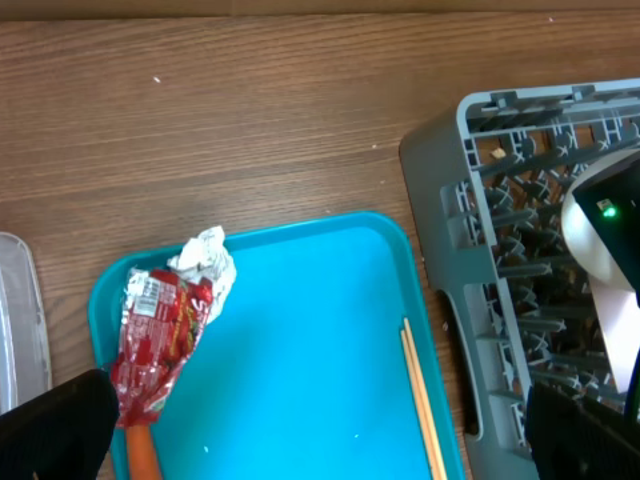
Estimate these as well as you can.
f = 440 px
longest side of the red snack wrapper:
123 millimeters
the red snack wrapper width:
57 millimeters
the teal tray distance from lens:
406 millimeters
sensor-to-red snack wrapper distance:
358 millimeters
